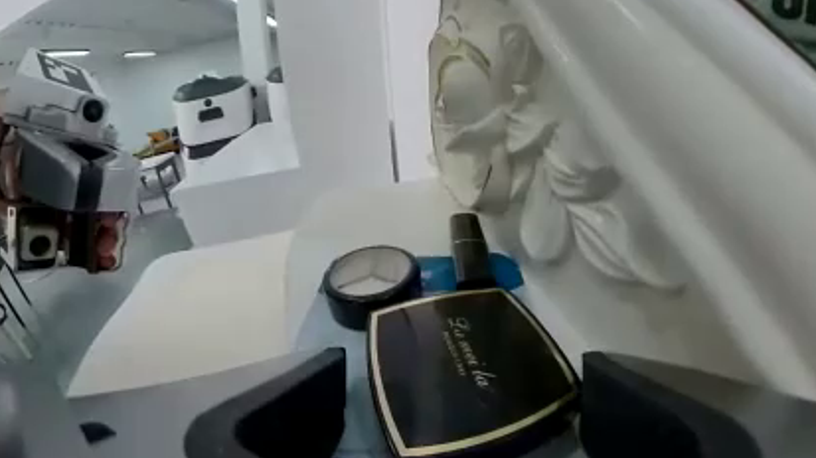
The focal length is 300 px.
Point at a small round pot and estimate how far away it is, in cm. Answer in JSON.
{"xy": [370, 283], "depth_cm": 13.7}
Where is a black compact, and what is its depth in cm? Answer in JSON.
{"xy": [471, 381], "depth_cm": 9.9}
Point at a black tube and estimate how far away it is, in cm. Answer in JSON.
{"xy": [471, 241], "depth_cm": 17.1}
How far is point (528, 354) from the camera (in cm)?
10.6
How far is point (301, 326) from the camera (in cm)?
13.6
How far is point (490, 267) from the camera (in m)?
0.155
